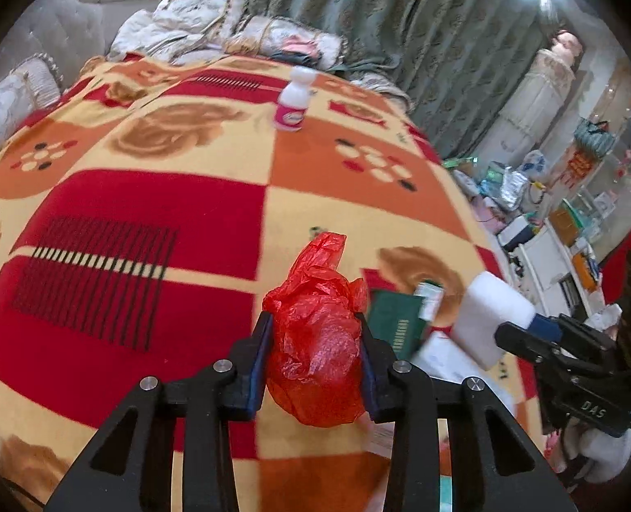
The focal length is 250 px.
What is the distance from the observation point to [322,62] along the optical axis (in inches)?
43.20

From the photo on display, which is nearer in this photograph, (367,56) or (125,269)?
(125,269)

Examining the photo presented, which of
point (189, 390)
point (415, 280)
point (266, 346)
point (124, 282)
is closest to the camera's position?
point (189, 390)

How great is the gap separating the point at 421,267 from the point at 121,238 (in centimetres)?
31.8

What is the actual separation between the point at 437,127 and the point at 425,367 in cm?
237.3

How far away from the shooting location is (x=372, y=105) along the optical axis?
689 mm

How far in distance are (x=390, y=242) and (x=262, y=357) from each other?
236 millimetres

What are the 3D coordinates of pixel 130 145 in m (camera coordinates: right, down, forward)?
(-0.244, -0.149, 0.243)

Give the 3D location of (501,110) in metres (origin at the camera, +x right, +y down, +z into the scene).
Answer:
(1.749, -1.375, 1.576)

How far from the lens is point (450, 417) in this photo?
62mm

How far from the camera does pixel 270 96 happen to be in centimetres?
45.7

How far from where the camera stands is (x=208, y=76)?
464mm

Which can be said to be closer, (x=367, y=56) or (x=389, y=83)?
(x=389, y=83)

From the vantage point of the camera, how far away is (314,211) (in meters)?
0.274

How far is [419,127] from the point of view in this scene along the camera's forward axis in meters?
1.906

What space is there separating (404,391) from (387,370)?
1.0 centimetres

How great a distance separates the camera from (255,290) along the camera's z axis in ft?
0.642

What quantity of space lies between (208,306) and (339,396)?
0.410ft

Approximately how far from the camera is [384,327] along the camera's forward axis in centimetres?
19.4

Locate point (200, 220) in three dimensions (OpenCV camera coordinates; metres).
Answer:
(-0.107, -0.034, 0.217)

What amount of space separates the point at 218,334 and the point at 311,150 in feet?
0.960

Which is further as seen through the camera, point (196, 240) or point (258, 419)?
point (196, 240)

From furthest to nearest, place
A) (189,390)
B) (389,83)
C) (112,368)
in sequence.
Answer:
(389,83) > (112,368) > (189,390)
